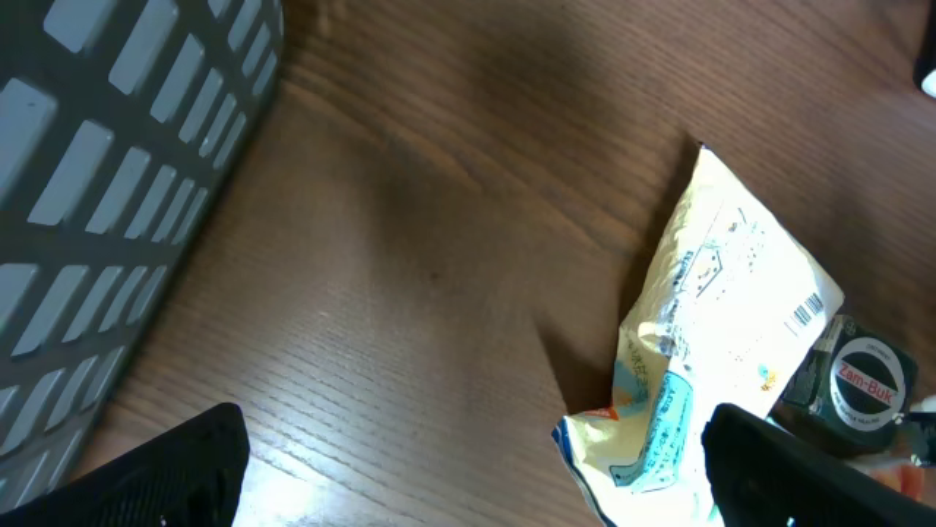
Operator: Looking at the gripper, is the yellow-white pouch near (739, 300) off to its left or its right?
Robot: Right for the yellow-white pouch near (739, 300).
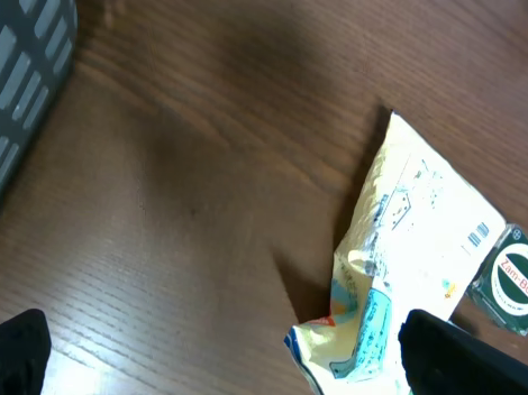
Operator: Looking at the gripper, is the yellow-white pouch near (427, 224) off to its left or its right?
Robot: Right for the yellow-white pouch near (427, 224).
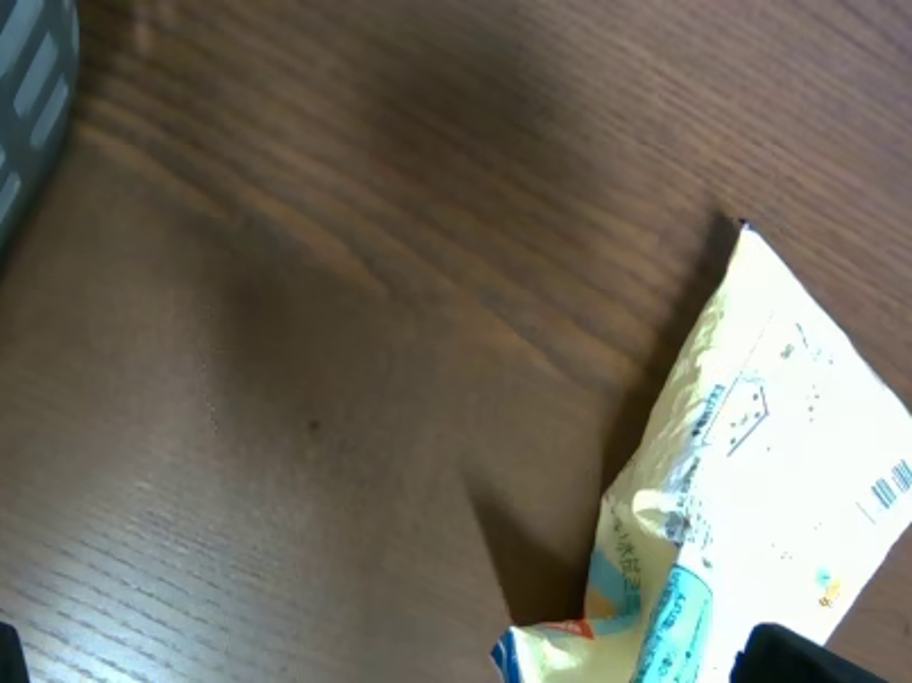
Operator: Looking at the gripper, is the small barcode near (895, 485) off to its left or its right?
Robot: Right for the small barcode near (895, 485).
